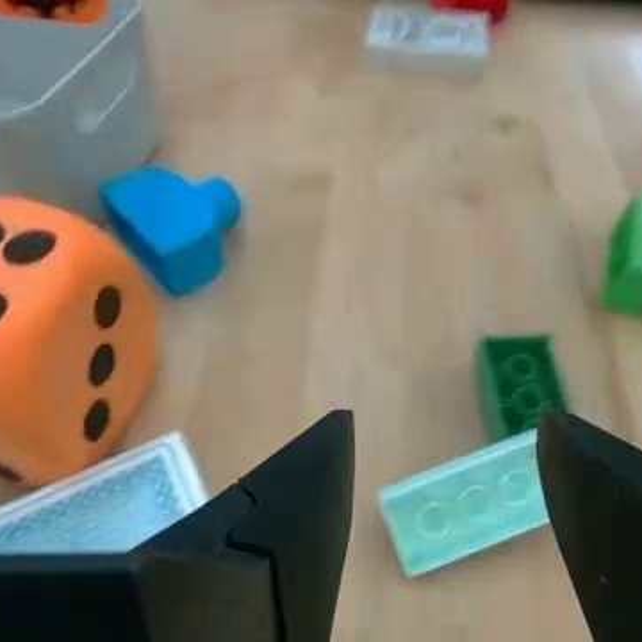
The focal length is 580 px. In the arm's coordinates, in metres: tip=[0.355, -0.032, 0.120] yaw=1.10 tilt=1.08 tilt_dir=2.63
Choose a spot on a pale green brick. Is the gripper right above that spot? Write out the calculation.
Pale green brick: at (464, 505)
Spot straight below the gripper: (390, 617)
Error right in the image ≈ 0.025 m
Error up in the image ≈ 0.031 m
Image right, in the arm's axes = (cos(yaw), sin(yaw)) = (cos(1.10), sin(1.10)) = (0.454, 0.891)
Image up, in the arm's axes = (-sin(yaw), cos(yaw)) = (-0.891, 0.454)
Move = error right · image right + error up · image up = 0.025 · (0.454, 0.891) + 0.031 · (-0.891, 0.454) = (-0.016, 0.036) m
Goal = tip + move = (0.355, -0.032) + (-0.016, 0.036) = (0.339, 0.004) m
Distance to move = √((-0.016)² + 0.036²) = 0.039 m
Lined up (within 0.02 m)? 0.039 ≥ 0.02, so no
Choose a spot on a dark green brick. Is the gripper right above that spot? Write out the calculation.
Dark green brick: at (521, 378)
Spot straight below the gripper: (390, 617)
Error right in the image ≈ 0.053 m
Error up in the image ≈ 0.087 m
Image right, in the arm's axes = (cos(yaw), sin(yaw)) = (cos(1.10), sin(1.10)) = (0.454, 0.891)
Image up, in the arm's axes = (-sin(yaw), cos(yaw)) = (-0.891, 0.454)
Move = error right · image right + error up · image up = 0.053 · (0.454, 0.891) + 0.087 · (-0.891, 0.454) = (-0.053, 0.087) m
Goal = tip + move = (0.355, -0.032) + (-0.053, 0.087) = (0.302, 0.055) m
Distance to move = √((-0.053)² + 0.087²) = 0.102 m
Lined up (within 0.02 m)? 0.102 ≥ 0.02, so no
